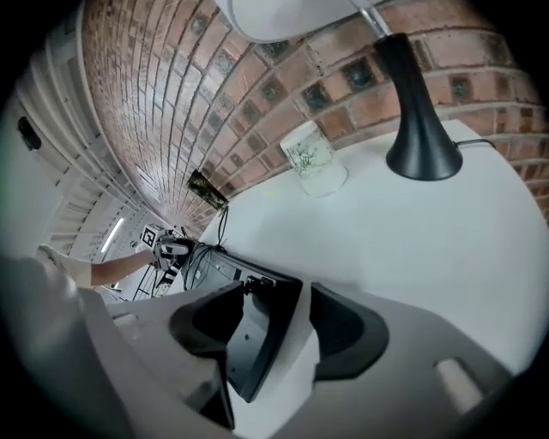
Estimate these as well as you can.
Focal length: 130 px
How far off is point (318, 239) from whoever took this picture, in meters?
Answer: roughly 0.140 m
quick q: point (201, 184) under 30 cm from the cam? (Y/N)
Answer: N
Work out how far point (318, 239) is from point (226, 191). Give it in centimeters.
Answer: roughly 53.3 cm
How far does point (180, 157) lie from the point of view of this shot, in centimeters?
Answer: roughly 49.1 cm
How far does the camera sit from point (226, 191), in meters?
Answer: roughly 0.574 m
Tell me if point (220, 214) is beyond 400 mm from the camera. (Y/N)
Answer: Y
